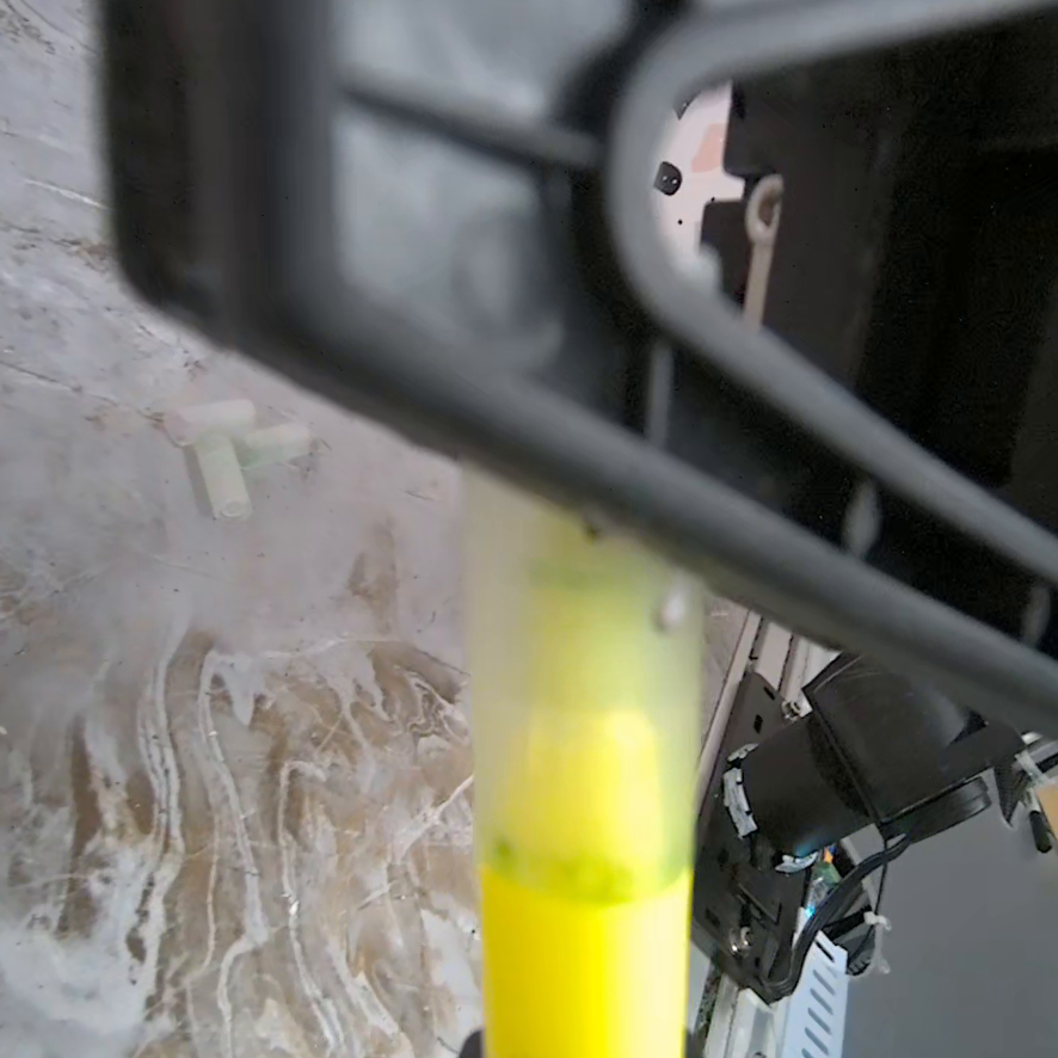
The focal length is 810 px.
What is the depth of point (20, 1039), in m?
0.214
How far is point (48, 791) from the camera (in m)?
0.249
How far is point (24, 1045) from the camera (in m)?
0.214
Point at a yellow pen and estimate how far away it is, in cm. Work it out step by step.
Pixel: (583, 948)
Opposite edges: (479, 889), (692, 884)
Span in pixels = √((692 − 479)² + (889 − 884)²) = 213 px
Real span ≈ 1.6 cm
Depth = focal length × real span / span in pixels = 810 × 1.6 / 213 = 6.1 cm
